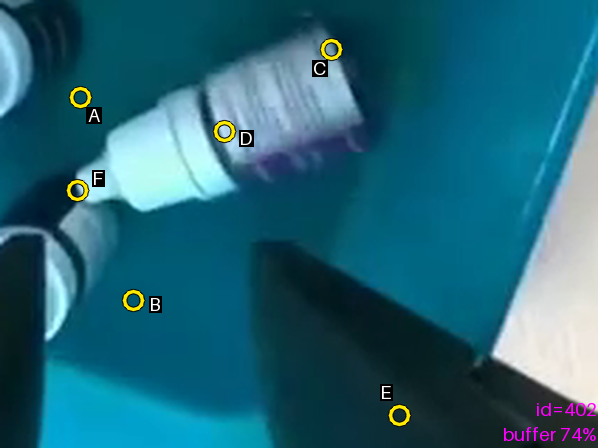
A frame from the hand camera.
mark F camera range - 0.15 meters.
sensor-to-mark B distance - 0.16 meters.
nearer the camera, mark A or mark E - Mark E.
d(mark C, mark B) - 0.06 meters.
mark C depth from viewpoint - 0.13 meters.
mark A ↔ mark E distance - 0.09 meters.
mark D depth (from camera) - 0.13 meters.
